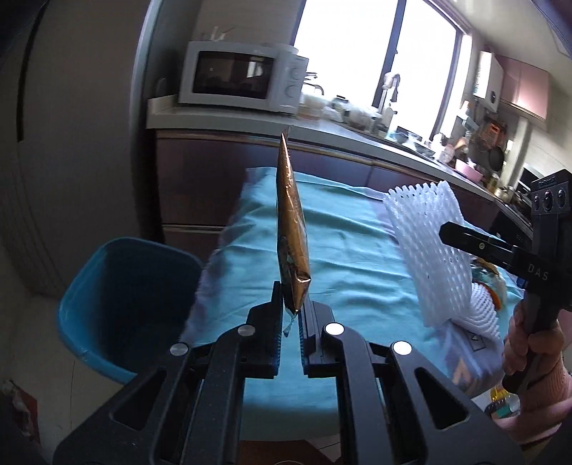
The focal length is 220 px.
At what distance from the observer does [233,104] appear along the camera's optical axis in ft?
2.238

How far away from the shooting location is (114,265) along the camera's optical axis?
10.79 inches

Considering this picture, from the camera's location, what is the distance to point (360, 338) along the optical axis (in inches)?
2.78

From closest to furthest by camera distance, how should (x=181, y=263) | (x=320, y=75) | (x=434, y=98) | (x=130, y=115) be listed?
(x=181, y=263) < (x=130, y=115) < (x=320, y=75) < (x=434, y=98)

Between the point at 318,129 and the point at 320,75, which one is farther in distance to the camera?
the point at 320,75

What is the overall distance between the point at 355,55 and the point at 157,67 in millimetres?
1203

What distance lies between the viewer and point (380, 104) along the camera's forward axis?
1120mm

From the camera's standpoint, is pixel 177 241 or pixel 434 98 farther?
pixel 434 98

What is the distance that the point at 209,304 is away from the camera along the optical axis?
18.1 cm

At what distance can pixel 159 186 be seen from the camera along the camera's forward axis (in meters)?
0.605

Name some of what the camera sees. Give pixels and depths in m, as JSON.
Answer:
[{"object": "gold snack wrapper", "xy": [290, 229], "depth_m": 0.090}, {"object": "teal cloth", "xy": [343, 258], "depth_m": 0.278}]

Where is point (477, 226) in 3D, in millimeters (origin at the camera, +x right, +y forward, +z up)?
(1519, 1277, 37)

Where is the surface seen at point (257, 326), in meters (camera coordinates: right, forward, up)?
(-0.013, 0.084, -0.039)

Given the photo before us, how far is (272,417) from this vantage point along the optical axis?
0.113 m

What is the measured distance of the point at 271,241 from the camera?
0.269 meters

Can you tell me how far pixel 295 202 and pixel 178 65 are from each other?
0.868m

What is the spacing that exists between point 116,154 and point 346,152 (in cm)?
71.0

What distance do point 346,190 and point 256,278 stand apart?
32.0cm
